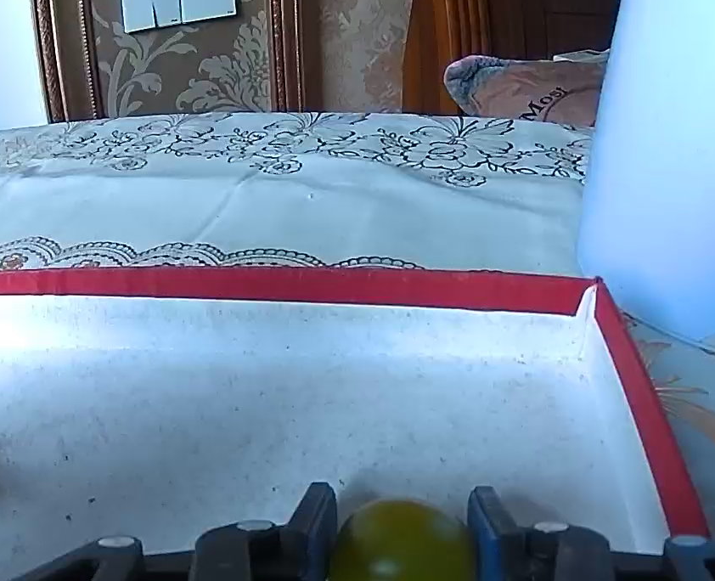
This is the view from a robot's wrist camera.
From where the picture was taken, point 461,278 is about 22 cm away.
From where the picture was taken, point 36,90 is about 81 cm away.
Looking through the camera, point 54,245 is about 34 cm away.
